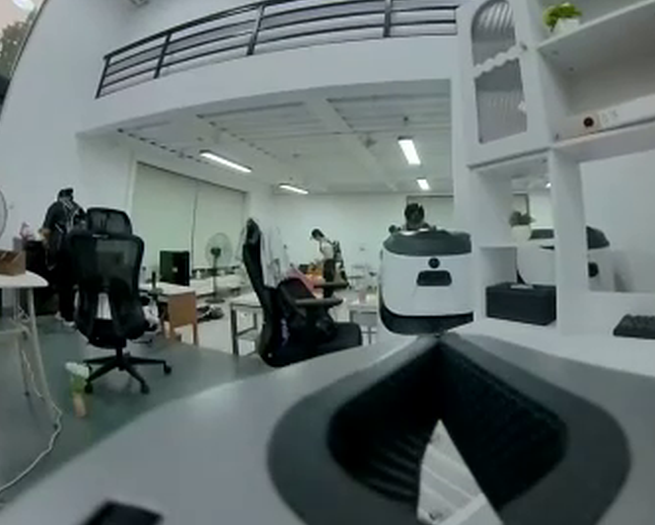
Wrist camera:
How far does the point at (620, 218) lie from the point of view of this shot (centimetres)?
110.0 cm.

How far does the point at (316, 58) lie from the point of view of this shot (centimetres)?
249.0 cm.

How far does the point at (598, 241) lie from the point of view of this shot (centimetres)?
114.6 cm.

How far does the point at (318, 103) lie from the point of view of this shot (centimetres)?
307.5 cm.

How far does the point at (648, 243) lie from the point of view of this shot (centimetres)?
89.7 cm.

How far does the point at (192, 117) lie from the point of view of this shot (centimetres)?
370.1 cm.

